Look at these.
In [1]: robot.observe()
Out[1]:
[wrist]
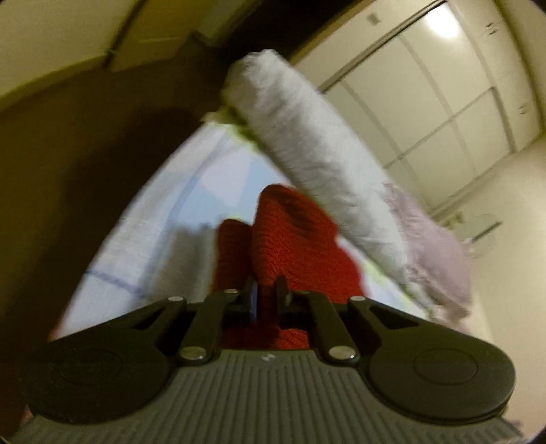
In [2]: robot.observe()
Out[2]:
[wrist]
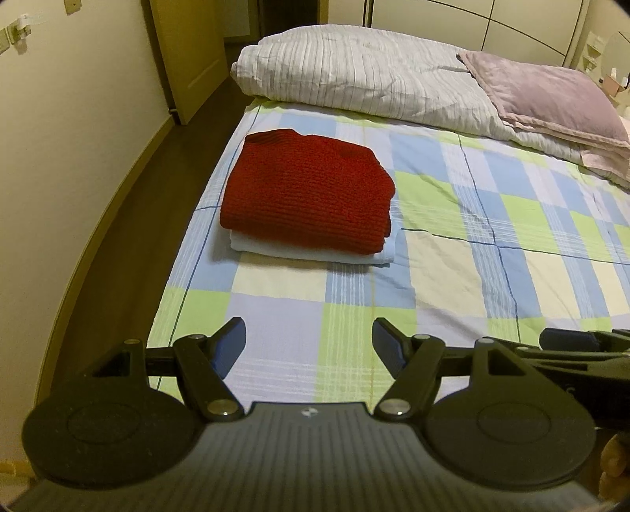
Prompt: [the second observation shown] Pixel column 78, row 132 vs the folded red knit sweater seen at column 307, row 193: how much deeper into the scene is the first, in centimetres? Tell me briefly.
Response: Estimated 37.0 centimetres.

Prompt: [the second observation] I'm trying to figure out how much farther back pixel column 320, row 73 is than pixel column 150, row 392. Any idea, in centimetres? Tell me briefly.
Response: By about 55.2 centimetres.

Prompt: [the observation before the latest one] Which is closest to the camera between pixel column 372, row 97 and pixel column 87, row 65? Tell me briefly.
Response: Pixel column 87, row 65.

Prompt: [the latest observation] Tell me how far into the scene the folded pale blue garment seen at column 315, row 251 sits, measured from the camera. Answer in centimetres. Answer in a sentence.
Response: Its depth is about 44.2 centimetres.

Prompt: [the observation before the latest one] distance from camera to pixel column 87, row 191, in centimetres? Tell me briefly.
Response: Somewhere near 63.0 centimetres.

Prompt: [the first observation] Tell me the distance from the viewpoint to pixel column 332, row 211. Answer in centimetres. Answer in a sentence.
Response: Pixel column 332, row 211 sits about 55.0 centimetres away.

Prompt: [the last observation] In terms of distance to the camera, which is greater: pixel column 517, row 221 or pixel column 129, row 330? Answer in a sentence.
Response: Pixel column 129, row 330 is deeper.

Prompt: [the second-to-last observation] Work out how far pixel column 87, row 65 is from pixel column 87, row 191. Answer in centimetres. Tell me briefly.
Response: Roughly 65.2 centimetres in a straight line.

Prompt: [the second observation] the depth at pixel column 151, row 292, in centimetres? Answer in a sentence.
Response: The depth is 95.0 centimetres.

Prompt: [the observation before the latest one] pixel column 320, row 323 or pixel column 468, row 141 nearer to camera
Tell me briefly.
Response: pixel column 320, row 323

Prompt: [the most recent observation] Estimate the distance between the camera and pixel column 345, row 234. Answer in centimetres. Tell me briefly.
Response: Approximately 41.3 centimetres.

